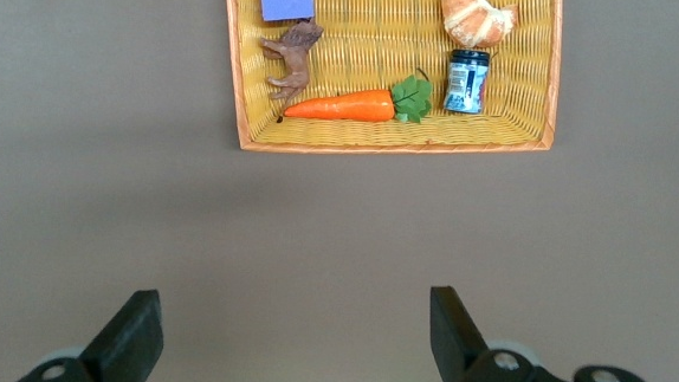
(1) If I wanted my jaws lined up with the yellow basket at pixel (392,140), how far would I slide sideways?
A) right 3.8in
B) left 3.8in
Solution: A
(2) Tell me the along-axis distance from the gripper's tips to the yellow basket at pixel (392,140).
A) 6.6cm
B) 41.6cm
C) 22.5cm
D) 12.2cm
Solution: B
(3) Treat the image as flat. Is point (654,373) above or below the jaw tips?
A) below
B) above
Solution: A
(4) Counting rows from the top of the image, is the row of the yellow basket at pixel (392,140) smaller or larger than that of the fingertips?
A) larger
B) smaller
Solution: B
